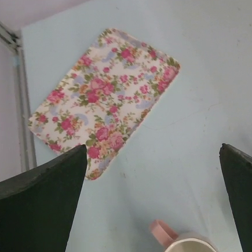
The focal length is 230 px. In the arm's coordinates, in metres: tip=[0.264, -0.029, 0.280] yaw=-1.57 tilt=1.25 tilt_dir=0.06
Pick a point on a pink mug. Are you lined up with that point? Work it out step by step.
Pink mug: at (192, 251)
Spot straight below the gripper: (183, 187)
Error right in the picture ≈ 0.011 m
Error up in the picture ≈ -0.097 m
Picture right, in the arm's axes = (cos(yaw), sin(yaw)) = (cos(-1.57), sin(-1.57)) = (0.001, -1.000)
Picture up, in the arm's axes = (-sin(yaw), cos(yaw)) = (1.000, 0.001)
Move = error right × picture right + error up × picture up = 0.011 × (0.001, -1.000) + (-0.097) × (1.000, 0.001) = (-0.097, -0.011) m
New position = tip + move = (0.264, -0.029) + (-0.097, -0.011) = (0.167, -0.040) m
Distance to move = √((-0.097)² + (-0.011)²) = 0.098 m
Lined up (within 0.02 m)? 0.098 ≥ 0.02, so no
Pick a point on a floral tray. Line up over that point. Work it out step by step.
Floral tray: at (105, 93)
Spot straight below the gripper: (183, 187)
Error right in the picture ≈ -0.156 m
Error up in the picture ≈ 0.197 m
Picture right, in the arm's axes = (cos(yaw), sin(yaw)) = (cos(-1.57), sin(-1.57)) = (0.001, -1.000)
Picture up, in the arm's axes = (-sin(yaw), cos(yaw)) = (1.000, 0.001)
Move = error right × picture right + error up × picture up = -0.156 × (0.001, -1.000) + 0.197 × (1.000, 0.001) = (0.197, 0.156) m
New position = tip + move = (0.264, -0.029) + (0.197, 0.156) = (0.461, 0.127) m
Distance to move = √(0.197² + 0.156²) = 0.251 m
Lined up to begin with (within 0.02 m)? 0.251 ≥ 0.02, so no
